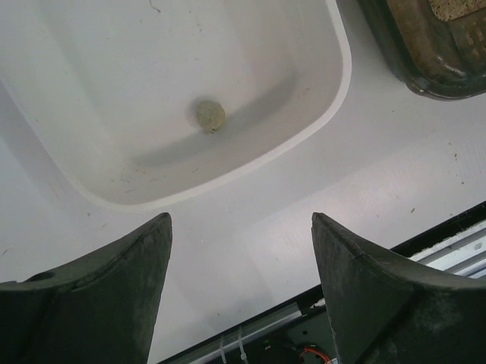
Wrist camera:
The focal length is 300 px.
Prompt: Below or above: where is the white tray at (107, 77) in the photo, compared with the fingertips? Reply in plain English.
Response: The white tray at (107, 77) appears above the fingertips in the photo.

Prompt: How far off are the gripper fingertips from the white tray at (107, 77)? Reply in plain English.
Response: Distance from the fingertips to the white tray at (107, 77): 259 millimeters.

